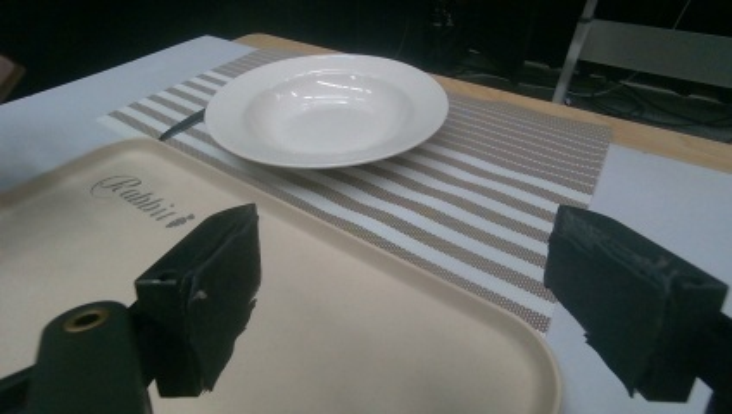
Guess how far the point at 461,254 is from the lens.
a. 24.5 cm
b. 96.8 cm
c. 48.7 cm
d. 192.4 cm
a

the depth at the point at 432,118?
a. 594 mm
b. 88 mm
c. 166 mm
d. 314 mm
d

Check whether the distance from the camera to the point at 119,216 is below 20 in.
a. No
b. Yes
b

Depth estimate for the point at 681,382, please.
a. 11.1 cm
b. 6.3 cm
b

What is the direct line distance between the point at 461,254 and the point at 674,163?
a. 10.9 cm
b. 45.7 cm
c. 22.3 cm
c

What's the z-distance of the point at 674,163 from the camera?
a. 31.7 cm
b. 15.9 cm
a

